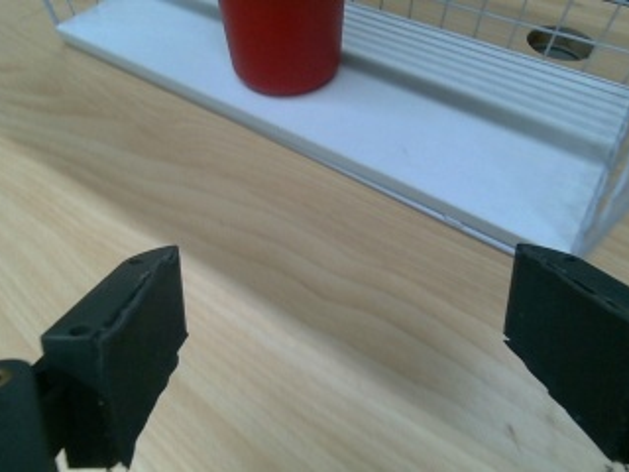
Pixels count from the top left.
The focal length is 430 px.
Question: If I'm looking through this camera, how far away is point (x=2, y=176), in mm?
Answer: 273mm

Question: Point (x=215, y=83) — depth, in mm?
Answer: 310mm

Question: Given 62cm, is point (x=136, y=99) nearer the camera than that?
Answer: yes

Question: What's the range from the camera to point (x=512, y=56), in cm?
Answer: 31.8cm

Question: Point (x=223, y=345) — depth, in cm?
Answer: 20.4cm

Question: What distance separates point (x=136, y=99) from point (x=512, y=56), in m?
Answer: 0.282m

